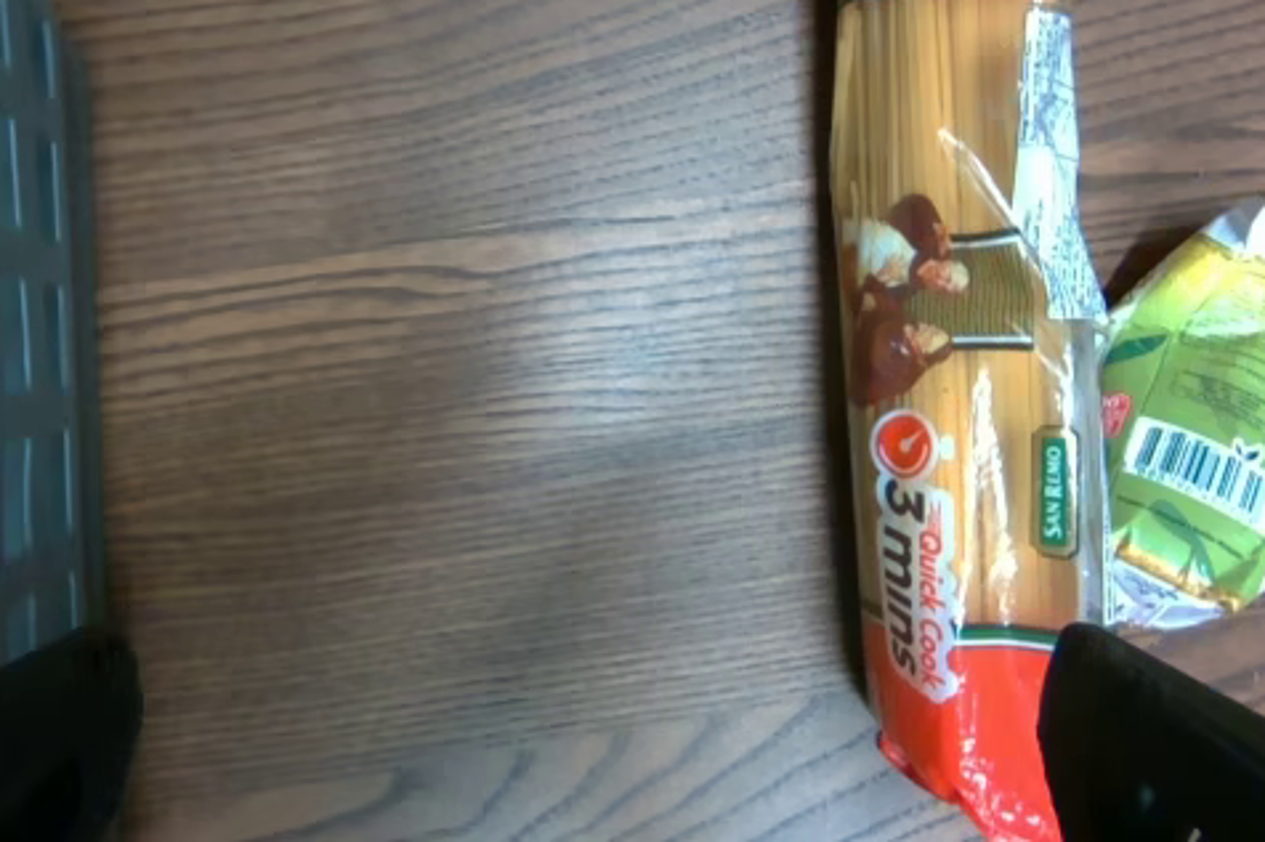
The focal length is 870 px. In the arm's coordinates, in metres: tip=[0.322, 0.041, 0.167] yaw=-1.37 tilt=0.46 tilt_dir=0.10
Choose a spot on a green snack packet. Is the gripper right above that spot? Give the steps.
Green snack packet: at (1258, 362)
Where the gripper would land: (542, 477)
Gap right in the picture: about 0.195 m
Gap up in the picture: about 0.038 m
Picture right, in the arm's axes = (cos(yaw), sin(yaw)) = (cos(-1.37), sin(-1.37)) = (0.199, -0.980)
Picture up, in the arm's axes = (-sin(yaw), cos(yaw)) = (0.980, 0.199)
Move = gap right * picture right + gap up * picture up = 0.195 * (0.199, -0.980) + 0.038 * (0.980, 0.199) = (0.076, -0.184) m
Target = tip + move = (0.322, 0.041) + (0.076, -0.184) = (0.398, -0.143) m
Distance to move = sqrt(0.076^2 + (-0.184)^2) = 0.199 m
Lined up (within 0.02 m)? 0.199 >= 0.02, so no
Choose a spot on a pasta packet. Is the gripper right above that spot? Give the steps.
Pasta packet: at (963, 261)
Where the gripper would land: (542, 477)
Gap right in the picture: about 0.108 m
Gap up in the picture: about 0.063 m
Picture right, in the arm's axes = (cos(yaw), sin(yaw)) = (cos(-1.37), sin(-1.37)) = (0.199, -0.980)
Picture up, in the arm's axes = (-sin(yaw), cos(yaw)) = (0.980, 0.199)
Move = gap right * picture right + gap up * picture up = 0.108 * (0.199, -0.980) + 0.063 * (0.980, 0.199) = (0.083, -0.093) m
Target = tip + move = (0.322, 0.041) + (0.083, -0.093) = (0.405, -0.052) m
Distance to move = sqrt(0.083^2 + (-0.093)^2) = 0.125 m
Lined up (within 0.02 m)? 0.125 >= 0.02, so no
